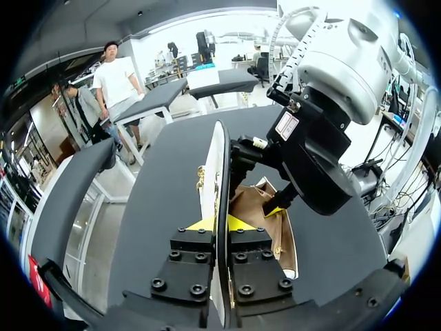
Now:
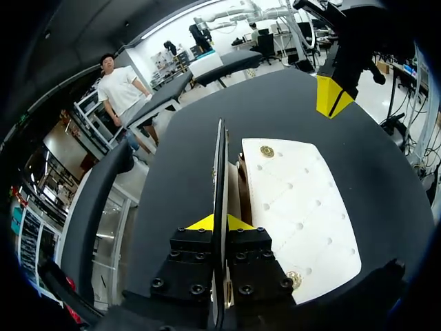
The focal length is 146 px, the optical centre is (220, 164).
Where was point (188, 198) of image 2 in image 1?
[173, 216]
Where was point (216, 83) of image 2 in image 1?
[208, 99]
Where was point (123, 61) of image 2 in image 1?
[125, 51]
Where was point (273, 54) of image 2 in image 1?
[269, 77]
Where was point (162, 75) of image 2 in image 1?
[158, 74]
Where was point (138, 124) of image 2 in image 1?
[126, 122]
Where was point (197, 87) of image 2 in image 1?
[187, 94]
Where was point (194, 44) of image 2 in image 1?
[196, 51]
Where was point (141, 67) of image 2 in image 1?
[140, 61]
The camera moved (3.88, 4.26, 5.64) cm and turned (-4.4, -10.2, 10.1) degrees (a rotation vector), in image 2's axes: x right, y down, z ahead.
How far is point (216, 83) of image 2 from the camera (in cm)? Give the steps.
Same point in image 1: (208, 99)
Lens distortion: too large to triangulate
Depth ≈ 142.8 cm
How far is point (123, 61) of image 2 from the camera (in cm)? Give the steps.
Same point in image 1: (125, 51)
Lens distortion: too large to triangulate
Depth ≈ 284.7 cm
